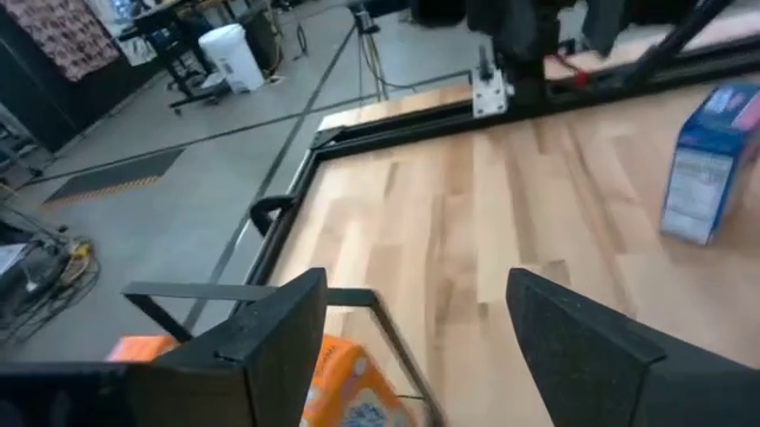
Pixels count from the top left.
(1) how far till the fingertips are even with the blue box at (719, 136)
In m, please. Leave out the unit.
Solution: 0.193
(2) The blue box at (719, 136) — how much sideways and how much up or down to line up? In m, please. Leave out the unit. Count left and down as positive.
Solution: -0.241, -0.015
